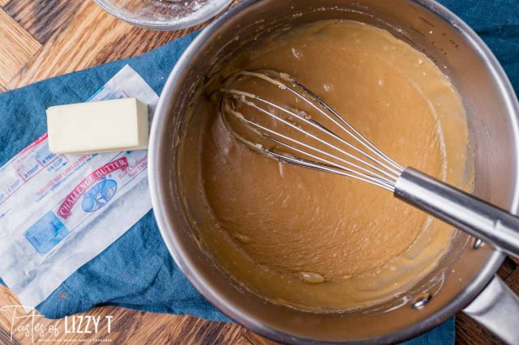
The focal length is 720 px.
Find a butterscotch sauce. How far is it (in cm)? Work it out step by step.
Pixel: (326, 208)
Opposite edges: (255, 291), (411, 48)
Apparent size = √((411 − 255)² + (291 − 48)²) = 289 px
Actual size ≈ 22.0 cm
Depth = focal length × actual size / apparent size = 720 × 22.0 / 289 = 54.8 cm
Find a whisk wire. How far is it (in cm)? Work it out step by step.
Pixel: (353, 168)
Opposite edges: (220, 89), (396, 180)
Apparent size = √((396 − 220)² + (180 − 89)²) = 198 px
Actual size ≈ 14.7 cm
Depth = focal length × actual size / apparent size = 720 × 14.7 / 198 = 53.5 cm
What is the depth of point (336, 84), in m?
0.545
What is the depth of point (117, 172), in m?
0.588
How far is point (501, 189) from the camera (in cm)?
49.3
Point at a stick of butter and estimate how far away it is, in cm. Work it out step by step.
Pixel: (98, 126)
Opposite edges: (47, 129), (147, 123)
Apparent size = √((147 − 47)² + (129 − 123)²) = 100 px
Actual size ≈ 7.9 cm
Depth = focal length × actual size / apparent size = 720 × 7.9 / 100 = 56.9 cm
